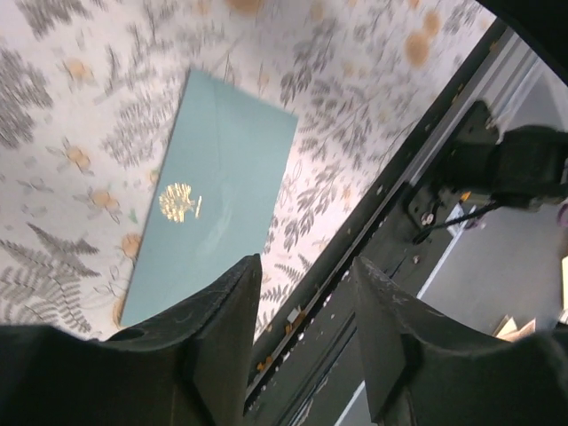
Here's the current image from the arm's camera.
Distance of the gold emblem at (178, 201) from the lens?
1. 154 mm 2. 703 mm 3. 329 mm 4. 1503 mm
3
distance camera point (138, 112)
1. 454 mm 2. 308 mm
2
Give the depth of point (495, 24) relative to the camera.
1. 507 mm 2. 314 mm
1
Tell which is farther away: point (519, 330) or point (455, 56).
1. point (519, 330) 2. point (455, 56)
1
